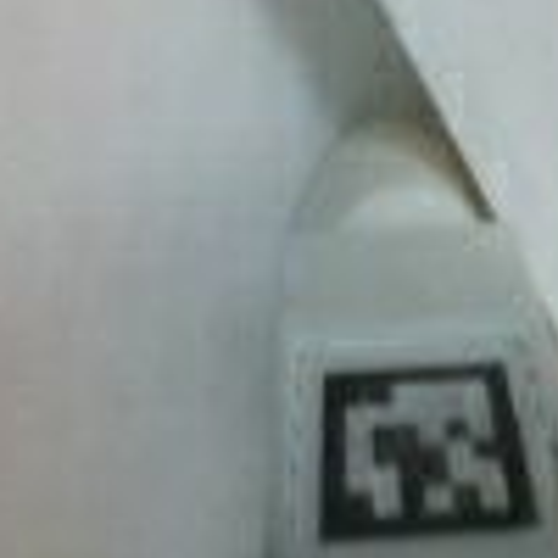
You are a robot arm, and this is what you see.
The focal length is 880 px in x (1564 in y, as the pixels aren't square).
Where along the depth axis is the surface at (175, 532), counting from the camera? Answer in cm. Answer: The camera is 15.8 cm from the surface at (175, 532).
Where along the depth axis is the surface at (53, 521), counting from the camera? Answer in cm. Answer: The camera is 15.8 cm from the surface at (53, 521).
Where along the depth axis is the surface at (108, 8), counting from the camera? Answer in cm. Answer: The camera is 14.2 cm from the surface at (108, 8).
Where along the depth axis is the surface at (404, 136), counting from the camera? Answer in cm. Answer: The camera is 13.8 cm from the surface at (404, 136).
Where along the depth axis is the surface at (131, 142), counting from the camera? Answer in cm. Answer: The camera is 14.6 cm from the surface at (131, 142).
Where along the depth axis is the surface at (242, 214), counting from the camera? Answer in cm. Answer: The camera is 14.8 cm from the surface at (242, 214).
